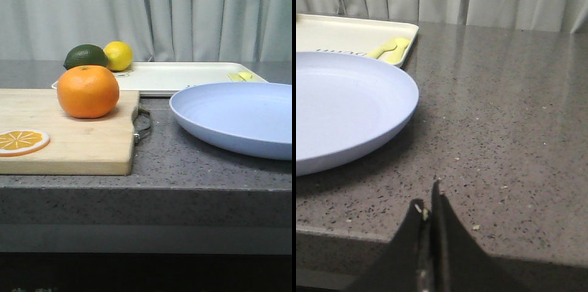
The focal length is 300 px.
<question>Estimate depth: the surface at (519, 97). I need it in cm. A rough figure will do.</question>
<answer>Looks like 37 centimetres.</answer>
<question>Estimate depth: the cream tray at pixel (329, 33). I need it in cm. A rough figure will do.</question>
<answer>Looks like 53 centimetres.</answer>
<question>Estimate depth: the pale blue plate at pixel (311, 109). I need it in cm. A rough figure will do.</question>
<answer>Looks like 29 centimetres.</answer>
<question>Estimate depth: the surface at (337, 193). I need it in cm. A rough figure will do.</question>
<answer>Looks like 20 centimetres.</answer>
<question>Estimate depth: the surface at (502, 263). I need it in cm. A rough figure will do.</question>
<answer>Looks like 18 centimetres.</answer>
